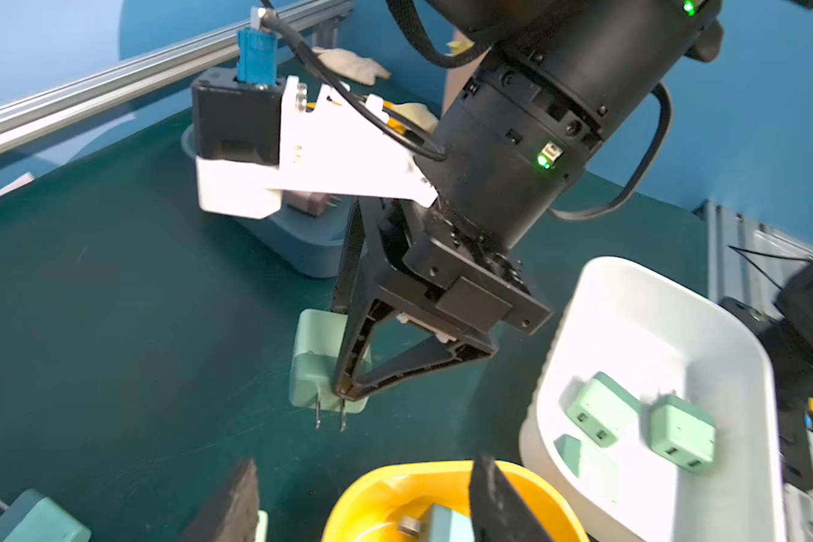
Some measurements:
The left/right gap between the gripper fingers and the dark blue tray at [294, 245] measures 6.8 cm to the left.
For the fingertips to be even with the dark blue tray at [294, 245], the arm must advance 27.7 cm.
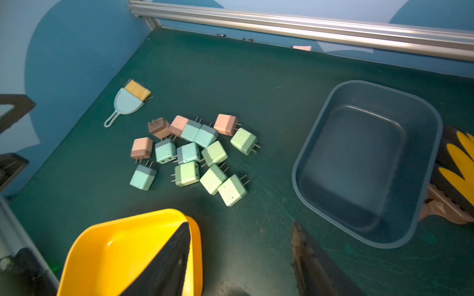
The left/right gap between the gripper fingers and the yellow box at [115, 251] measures 26.1 cm to the left.
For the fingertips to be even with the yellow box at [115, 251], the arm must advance 15.3 cm.
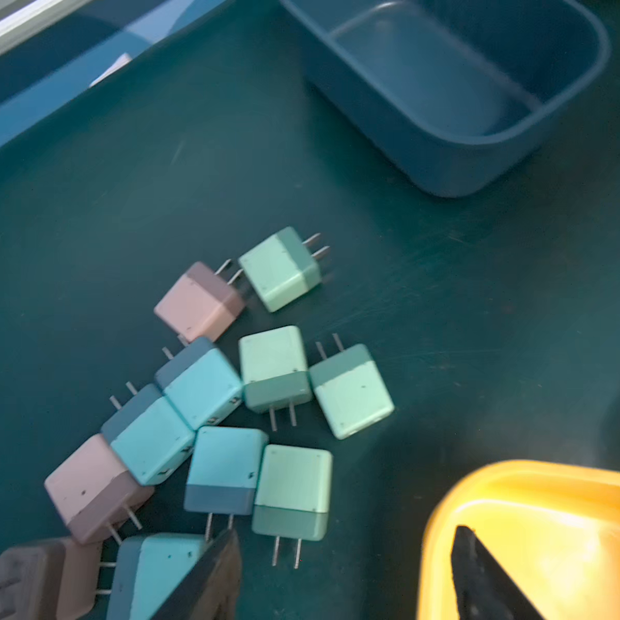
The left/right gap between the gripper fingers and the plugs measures 8.8 cm to the left.
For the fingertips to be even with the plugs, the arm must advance 11.3 cm.
